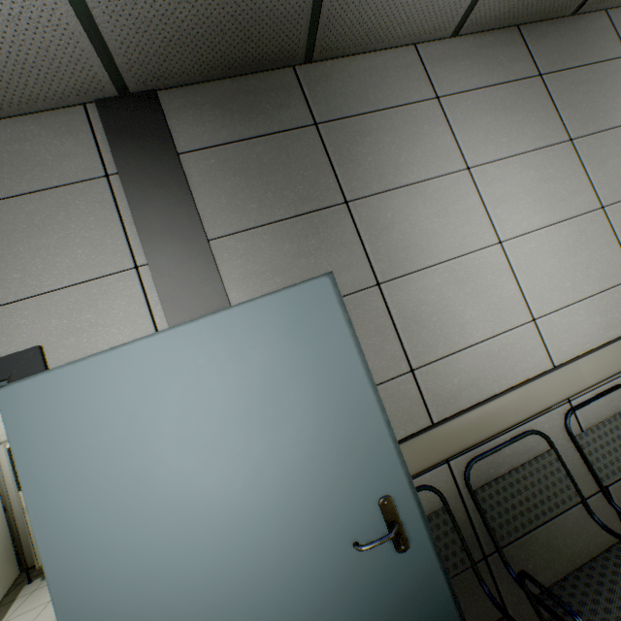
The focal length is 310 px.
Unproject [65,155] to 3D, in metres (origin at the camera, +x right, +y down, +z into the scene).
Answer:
(-1.19, -0.75, 1.51)

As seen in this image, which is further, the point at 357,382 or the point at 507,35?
the point at 507,35

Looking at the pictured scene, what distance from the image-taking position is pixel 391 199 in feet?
5.78

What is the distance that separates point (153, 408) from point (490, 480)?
66.1 inches

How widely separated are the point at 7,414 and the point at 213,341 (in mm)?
845

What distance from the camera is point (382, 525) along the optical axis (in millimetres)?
1289

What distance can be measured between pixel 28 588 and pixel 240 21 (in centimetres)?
670

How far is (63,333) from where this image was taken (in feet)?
4.58

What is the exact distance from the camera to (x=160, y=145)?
61.6 inches

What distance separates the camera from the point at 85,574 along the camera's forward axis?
3.89 feet

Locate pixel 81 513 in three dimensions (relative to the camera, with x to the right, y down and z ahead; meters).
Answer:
(-0.89, 0.79, 1.21)

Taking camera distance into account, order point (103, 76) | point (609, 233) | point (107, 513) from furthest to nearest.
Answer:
point (609, 233)
point (103, 76)
point (107, 513)

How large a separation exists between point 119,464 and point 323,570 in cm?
92

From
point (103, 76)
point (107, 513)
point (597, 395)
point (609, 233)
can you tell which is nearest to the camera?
point (107, 513)

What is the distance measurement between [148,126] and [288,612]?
2269 millimetres

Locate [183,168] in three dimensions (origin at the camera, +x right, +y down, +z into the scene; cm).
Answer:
(-65, -73, 160)

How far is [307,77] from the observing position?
1.79 meters

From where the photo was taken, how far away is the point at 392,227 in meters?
1.73

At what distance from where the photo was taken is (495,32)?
2.07 metres

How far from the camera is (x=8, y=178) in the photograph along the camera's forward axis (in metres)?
1.46

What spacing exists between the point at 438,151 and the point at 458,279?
79 cm

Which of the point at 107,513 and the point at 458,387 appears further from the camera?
the point at 458,387

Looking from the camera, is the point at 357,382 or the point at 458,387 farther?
the point at 458,387
